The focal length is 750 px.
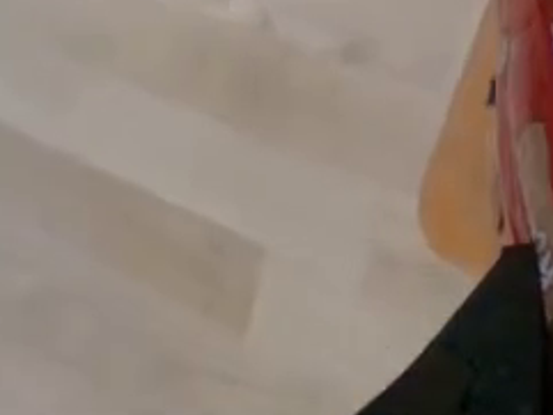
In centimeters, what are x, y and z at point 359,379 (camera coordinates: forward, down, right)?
(33.7, 7.6, 3.8)

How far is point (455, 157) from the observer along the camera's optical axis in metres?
0.24

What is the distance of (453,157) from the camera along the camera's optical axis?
0.24 meters

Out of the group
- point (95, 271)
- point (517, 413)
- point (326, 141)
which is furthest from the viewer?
point (95, 271)

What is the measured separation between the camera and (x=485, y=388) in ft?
0.20

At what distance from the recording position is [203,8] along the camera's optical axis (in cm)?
36.5

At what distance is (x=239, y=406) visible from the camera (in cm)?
37.9

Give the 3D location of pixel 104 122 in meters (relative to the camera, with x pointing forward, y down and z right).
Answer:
(0.409, -0.044, -0.085)

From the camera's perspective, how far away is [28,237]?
17.74 inches

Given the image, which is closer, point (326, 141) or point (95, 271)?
point (326, 141)

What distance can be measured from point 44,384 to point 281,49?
0.24 meters

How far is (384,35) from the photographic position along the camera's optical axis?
1.019 ft

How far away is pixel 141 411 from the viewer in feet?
1.36

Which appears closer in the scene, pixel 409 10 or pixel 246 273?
pixel 409 10

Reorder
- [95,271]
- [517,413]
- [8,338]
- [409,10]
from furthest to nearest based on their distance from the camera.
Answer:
1. [8,338]
2. [95,271]
3. [409,10]
4. [517,413]

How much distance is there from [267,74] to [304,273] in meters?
0.09

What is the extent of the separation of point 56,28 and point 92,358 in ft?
0.57

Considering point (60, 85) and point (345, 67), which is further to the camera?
point (60, 85)

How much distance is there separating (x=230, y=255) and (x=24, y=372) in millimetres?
162

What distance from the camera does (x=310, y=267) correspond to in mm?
345

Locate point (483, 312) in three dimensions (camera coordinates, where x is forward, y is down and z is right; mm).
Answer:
(78, 11, 22)

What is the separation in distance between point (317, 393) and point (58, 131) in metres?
0.20
